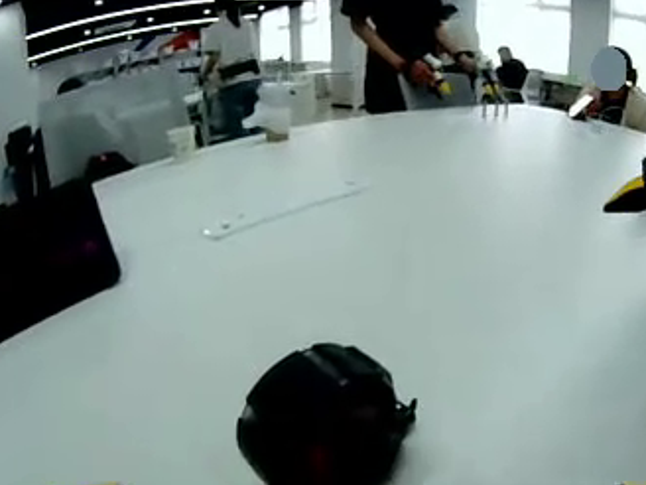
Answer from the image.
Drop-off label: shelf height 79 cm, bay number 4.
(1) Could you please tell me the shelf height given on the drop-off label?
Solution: 79 cm
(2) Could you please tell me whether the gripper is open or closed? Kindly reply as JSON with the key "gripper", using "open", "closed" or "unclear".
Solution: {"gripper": "unclear"}
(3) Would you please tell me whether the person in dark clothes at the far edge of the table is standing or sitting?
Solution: Standing
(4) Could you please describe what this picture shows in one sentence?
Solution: A large white table in a bright room has a rounded black object in the foreground and a thin, pale strip lying further back, with several people in the background.
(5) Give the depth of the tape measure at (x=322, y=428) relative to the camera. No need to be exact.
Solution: 170 mm
